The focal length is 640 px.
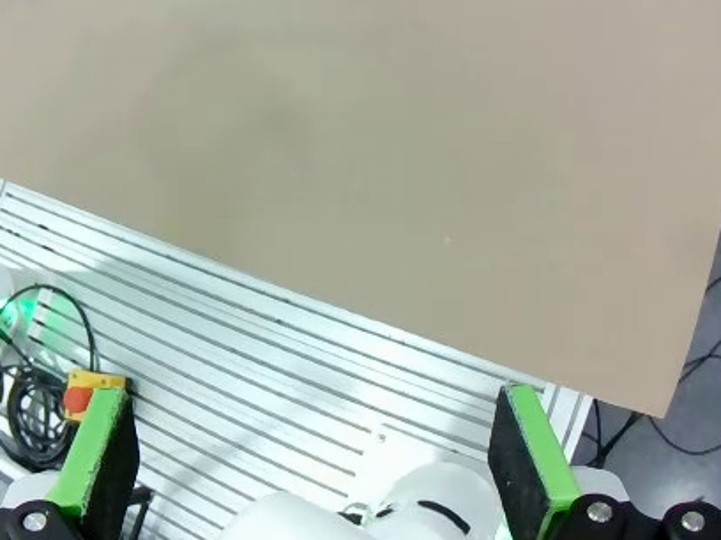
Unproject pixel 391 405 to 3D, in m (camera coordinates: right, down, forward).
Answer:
(0.040, 0.170, 0.794)

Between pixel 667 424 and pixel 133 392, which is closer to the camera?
pixel 133 392

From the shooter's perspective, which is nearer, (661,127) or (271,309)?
(661,127)

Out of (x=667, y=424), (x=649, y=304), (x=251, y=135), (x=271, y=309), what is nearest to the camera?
(x=649, y=304)

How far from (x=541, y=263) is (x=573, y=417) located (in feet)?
0.717

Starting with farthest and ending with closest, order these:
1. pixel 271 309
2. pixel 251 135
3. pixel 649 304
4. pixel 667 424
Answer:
pixel 667 424, pixel 271 309, pixel 251 135, pixel 649 304

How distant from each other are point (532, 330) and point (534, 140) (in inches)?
7.83

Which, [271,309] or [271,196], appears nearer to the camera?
[271,196]

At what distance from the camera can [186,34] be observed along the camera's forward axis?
79.2cm

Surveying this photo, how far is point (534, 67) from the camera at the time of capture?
0.663 metres

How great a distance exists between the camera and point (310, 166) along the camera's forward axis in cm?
71.6

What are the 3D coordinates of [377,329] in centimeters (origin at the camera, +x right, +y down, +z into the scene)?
(2.2, 7.5, 81.4)

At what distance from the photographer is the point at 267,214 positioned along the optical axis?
72.1 centimetres

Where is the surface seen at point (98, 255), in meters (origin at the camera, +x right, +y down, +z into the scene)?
(-0.411, -0.021, 0.950)

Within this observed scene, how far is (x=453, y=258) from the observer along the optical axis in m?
0.660

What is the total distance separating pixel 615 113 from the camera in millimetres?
633

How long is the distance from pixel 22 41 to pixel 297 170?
560 millimetres

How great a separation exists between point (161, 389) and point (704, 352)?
47.21 inches

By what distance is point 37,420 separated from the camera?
3.045 ft

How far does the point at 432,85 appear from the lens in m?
0.691

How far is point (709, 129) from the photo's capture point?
1.982 ft

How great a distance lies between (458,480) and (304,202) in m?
0.361

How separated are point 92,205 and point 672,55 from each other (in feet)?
2.413
